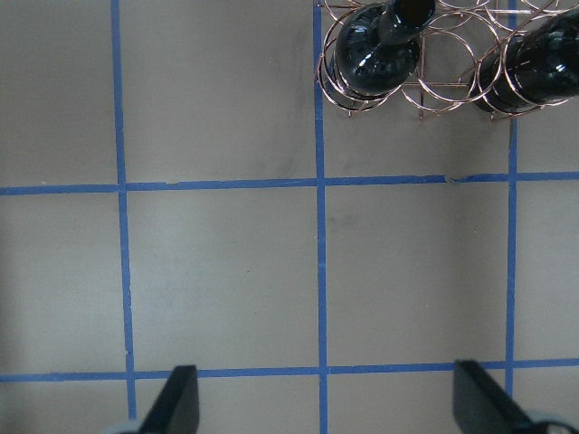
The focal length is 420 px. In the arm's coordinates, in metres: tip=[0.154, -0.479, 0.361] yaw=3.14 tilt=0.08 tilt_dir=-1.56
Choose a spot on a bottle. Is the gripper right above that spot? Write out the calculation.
Bottle: at (541, 61)
Spot straight below the gripper: (303, 259)
Error right in the picture ≈ 0.206 m
Error up in the picture ≈ 0.186 m
Picture right, in the arm's axes = (cos(yaw), sin(yaw)) = (cos(3.14), sin(3.14)) = (-1.000, 0.002)
Picture up, in the arm's axes = (-sin(yaw), cos(yaw)) = (-0.002, -1.000)
Move = error right * picture right + error up * picture up = 0.206 * (-1.000, 0.002) + 0.186 * (-0.002, -1.000) = (-0.206, -0.186) m
New position = tip + move = (0.154, -0.479) + (-0.206, -0.186) = (-0.052, -0.665) m
Length of the move = sqrt((-0.206)^2 + (-0.186)^2) = 0.278 m
Lined up (within 0.02 m)? 0.278 >= 0.02, so no
